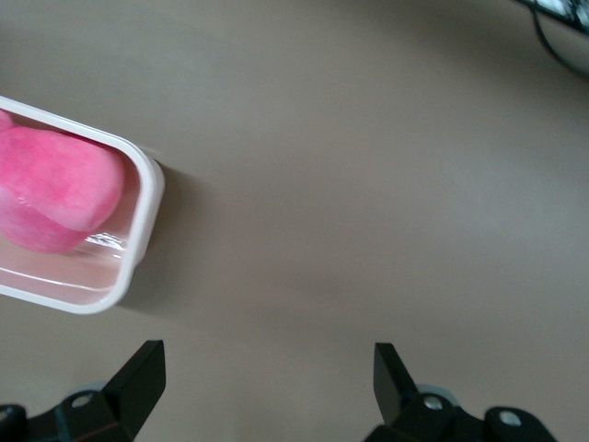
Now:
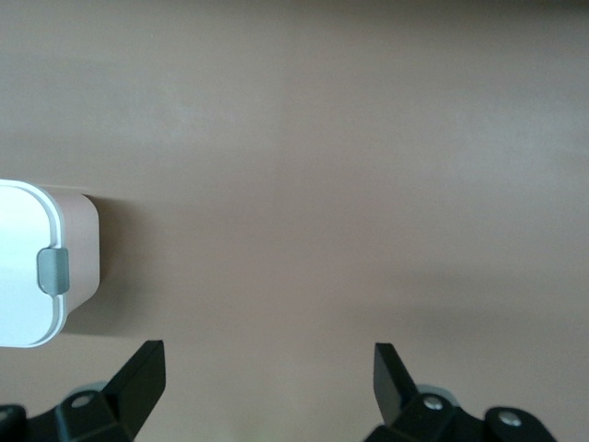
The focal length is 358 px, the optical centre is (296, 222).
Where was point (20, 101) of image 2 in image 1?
[109, 38]
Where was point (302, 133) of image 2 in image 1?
[395, 156]
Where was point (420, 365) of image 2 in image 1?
hidden
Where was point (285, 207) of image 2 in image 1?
[358, 224]
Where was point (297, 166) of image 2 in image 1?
[381, 187]
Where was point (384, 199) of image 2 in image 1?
[451, 239]
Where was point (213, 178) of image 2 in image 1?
[296, 176]
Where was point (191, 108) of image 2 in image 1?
[294, 99]
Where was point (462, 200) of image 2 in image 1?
[518, 257]
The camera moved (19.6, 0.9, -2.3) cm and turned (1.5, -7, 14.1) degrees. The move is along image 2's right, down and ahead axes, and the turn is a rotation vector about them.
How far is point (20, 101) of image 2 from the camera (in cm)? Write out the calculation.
Match in image 1: (109, 38)
Lens distortion: small
With the camera's turn undone = (109, 38) rotated by (-1.5, 7, -14.1) degrees = (128, 102)
Shift in x = 128 − 20 = 108 px
Pixels from centre = 128 − 296 = -168 px
Depth = (focal length × move right − pixels from centre × move ahead) ÷ shift = (358 × 19.6 − (-168) × (-2.3)) ÷ 108 = (7016.8 − 386.4) ÷ 108 = 6630.4 ÷ 108 = 61.4 cm
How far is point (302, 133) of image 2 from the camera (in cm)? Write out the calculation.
Match in image 1: (395, 156)
Lens distortion: small
With the camera's turn undone = (395, 156) rotated by (-1.5, 7, -14.1) degrees = (424, 135)
Shift in x = 424 − 302 = 122 px
Pixels from centre = 424 − 296 = 128 px
Depth = (focal length × move right − pixels from centre × move ahead) ÷ shift = (358 × 19.6 − 128 × (-2.3)) ÷ 122 = (7016.8 − (-294.4)) ÷ 122 = 7311.2 ÷ 122 = 59.9 cm
